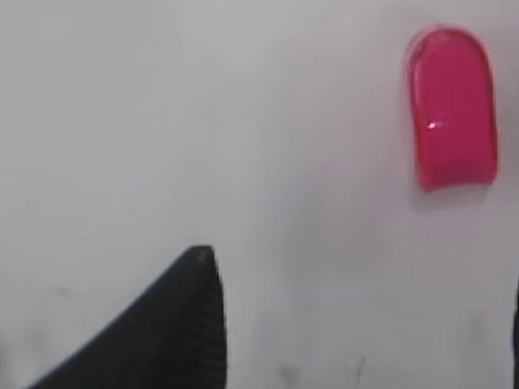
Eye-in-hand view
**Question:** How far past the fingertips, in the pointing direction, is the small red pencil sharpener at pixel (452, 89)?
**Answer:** 2.2 in

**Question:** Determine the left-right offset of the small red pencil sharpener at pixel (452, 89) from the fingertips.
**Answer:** right 0.8 in

